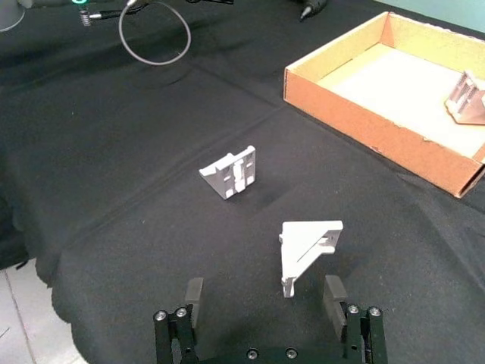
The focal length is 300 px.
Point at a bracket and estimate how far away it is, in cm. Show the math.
Location: (229, 174)
Edge pixels: (211, 185), (254, 161)
Size in pixels = sqrt((254 - 211)^2 + (185 - 161)^2) = 49 px
Actual size ≈ 4.2 cm
Distance = focal length * actual size / size in pixels = 300 * 4.2 / 49 = 25.7 cm
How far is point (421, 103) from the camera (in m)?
0.33
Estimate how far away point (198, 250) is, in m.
0.23
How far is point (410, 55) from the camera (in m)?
0.40
